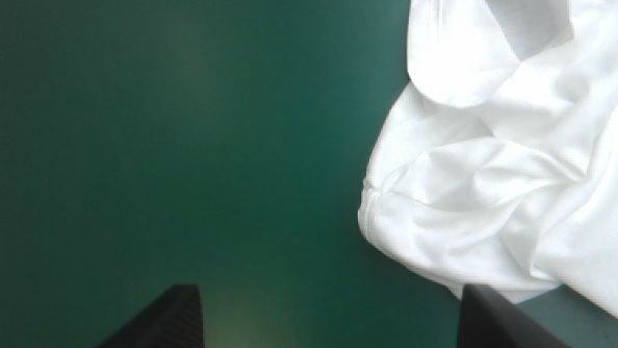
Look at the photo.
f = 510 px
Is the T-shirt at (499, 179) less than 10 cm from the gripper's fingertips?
Nope.
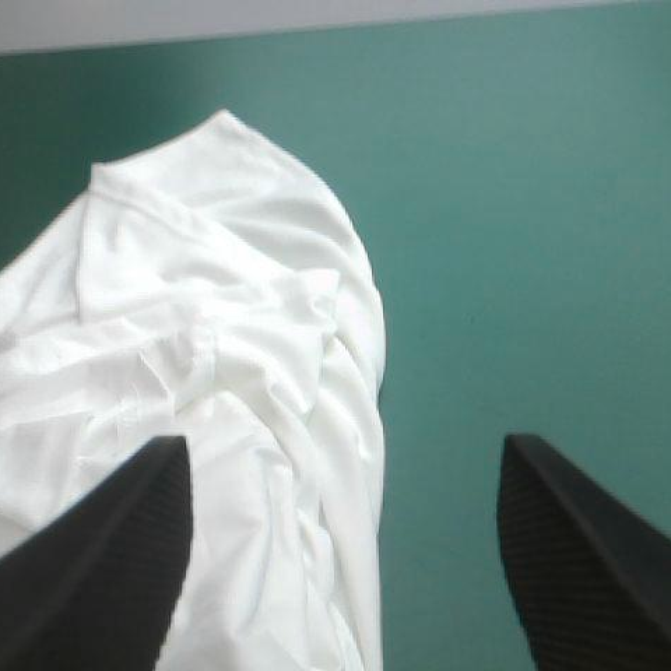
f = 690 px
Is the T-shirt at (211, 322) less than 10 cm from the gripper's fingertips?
Nope.
